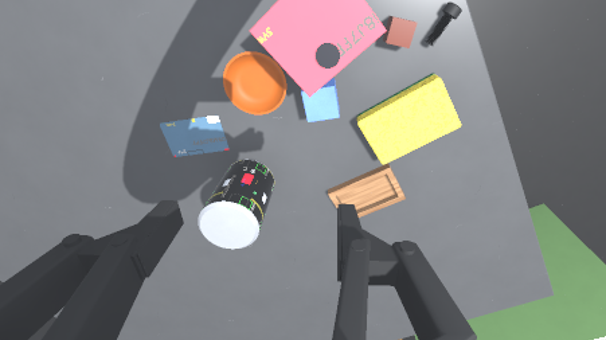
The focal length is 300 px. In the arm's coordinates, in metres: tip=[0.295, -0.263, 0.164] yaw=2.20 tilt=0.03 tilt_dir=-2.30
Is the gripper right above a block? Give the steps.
Block: at (399, 31)
Where the gripper would land: (305, 84)
Gap right in the picture ~ 0.100 m
Gap up in the picture ~ 0.044 m
Picture right, in the arm's axes = (cos(yaw), sin(yaw)) = (cos(2.20), sin(2.20)) = (-0.589, 0.808)
Picture up, in the arm's axes = (-sin(yaw), cos(yaw)) = (-0.808, -0.589)
Move = gap right * picture right + gap up * picture up = 0.100 * (-0.589, 0.808) + 0.044 * (-0.808, -0.589) = (-0.094, 0.055) m
New position = tip + move = (0.295, -0.263) + (-0.094, 0.055) = (0.201, -0.208) m
Distance to move = sqrt((-0.094)**2 + 0.055**2) = 0.109 m
Lined up (within 0.02 m)? 0.109 >= 0.02, so no
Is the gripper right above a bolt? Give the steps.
Bolt: at (444, 22)
Where the gripper would land: (305, 84)
Gap right in the picture ~ 0.151 m
Gap up in the picture ~ 0.052 m
Picture right, in the arm's axes = (cos(yaw), sin(yaw)) = (cos(2.20), sin(2.20)) = (-0.589, 0.808)
Picture up, in the arm's axes = (-sin(yaw), cos(yaw)) = (-0.808, -0.589)
Move = gap right * picture right + gap up * picture up = 0.151 * (-0.589, 0.808) + 0.052 * (-0.808, -0.589) = (-0.131, 0.091) m
New position = tip + move = (0.295, -0.263) + (-0.131, 0.091) = (0.164, -0.172) m
Distance to move = sqrt((-0.131)**2 + 0.091**2) = 0.160 m
Lined up (within 0.02 m)? 0.160 >= 0.02, so no
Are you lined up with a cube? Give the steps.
Cube: at (321, 102)
Where the gripper would land: (305, 84)
Gap right in the picture ~ 0.014 m
Gap up in the picture ~ -0.035 m
Picture right, in the arm's axes = (cos(yaw), sin(yaw)) = (cos(2.20), sin(2.20)) = (-0.589, 0.808)
Picture up, in the arm's axes = (-sin(yaw), cos(yaw)) = (-0.808, -0.589)
Move = gap right * picture right + gap up * picture up = 0.014 * (-0.589, 0.808) + (-0.035) * (-0.808, -0.589) = (0.020, 0.032) m
New position = tip + move = (0.295, -0.263) + (0.020, 0.032) = (0.315, -0.231) m
Distance to move = sqrt(0.020**2 + 0.032**2) = 0.038 m
Lined up (within 0.02 m)? 0.038 >= 0.02, so no
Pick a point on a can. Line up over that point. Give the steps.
Can: at (238, 206)
Where the gripper would land: (305, 84)
Gap right in the picture ~ -0.080 m
Gap up in the picture ~ -0.139 m
Picture right, in the arm's axes = (cos(yaw), sin(yaw)) = (cos(2.20), sin(2.20)) = (-0.589, 0.808)
Picture up, in the arm's axes = (-sin(yaw), cos(yaw)) = (-0.808, -0.589)
Move = gap right * picture right + gap up * picture up = -0.080 * (-0.589, 0.808) + (-0.139) * (-0.808, -0.589) = (0.159, 0.017) m
New position = tip + move = (0.295, -0.263) + (0.159, 0.017) = (0.454, -0.246) m
Distance to move = sqrt(0.159**2 + 0.017**2) = 0.160 m
Lined up before moving (within 0.02 m)? 0.160 >= 0.02, so no
